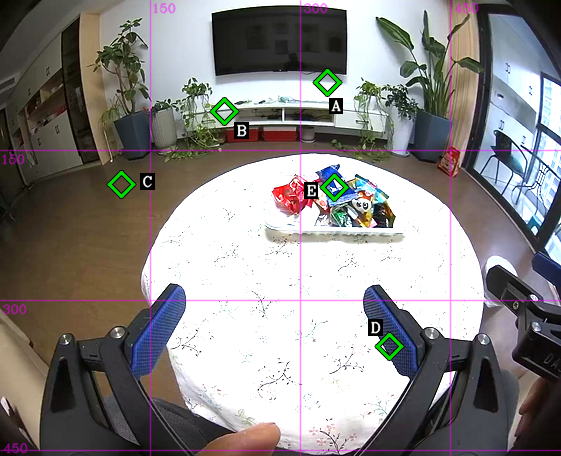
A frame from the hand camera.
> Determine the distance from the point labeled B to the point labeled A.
107.0 cm
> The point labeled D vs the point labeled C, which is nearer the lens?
The point labeled D
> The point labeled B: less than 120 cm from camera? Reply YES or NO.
NO
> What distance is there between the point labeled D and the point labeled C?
215.1 cm
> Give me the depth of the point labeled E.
37.2 cm
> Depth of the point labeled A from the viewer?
180.5 cm
